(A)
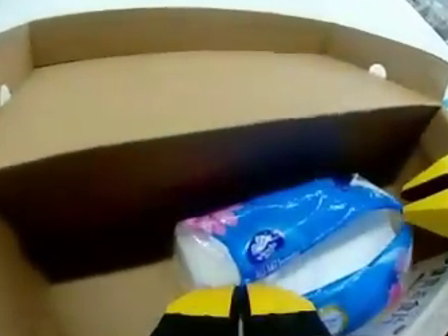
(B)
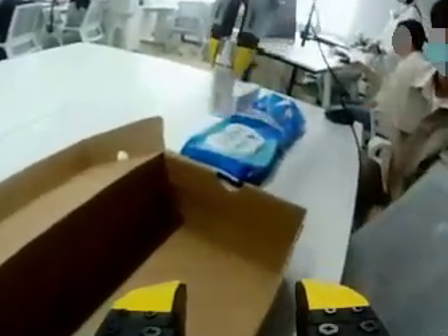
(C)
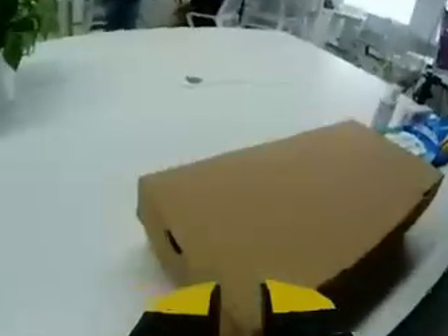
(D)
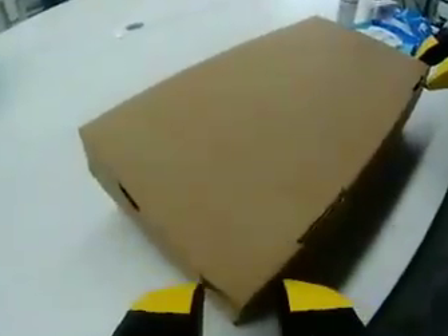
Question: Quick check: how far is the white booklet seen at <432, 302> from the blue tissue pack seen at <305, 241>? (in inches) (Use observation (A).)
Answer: 3.7 inches

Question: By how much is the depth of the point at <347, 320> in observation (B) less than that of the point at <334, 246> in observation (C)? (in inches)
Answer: 4.4 inches

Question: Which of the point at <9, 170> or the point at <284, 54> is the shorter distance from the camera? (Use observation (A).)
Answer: the point at <9, 170>

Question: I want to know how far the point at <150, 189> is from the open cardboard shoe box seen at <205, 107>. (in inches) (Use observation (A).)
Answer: 1.7 inches

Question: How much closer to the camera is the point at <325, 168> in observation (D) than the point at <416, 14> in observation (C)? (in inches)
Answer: 118.8 inches

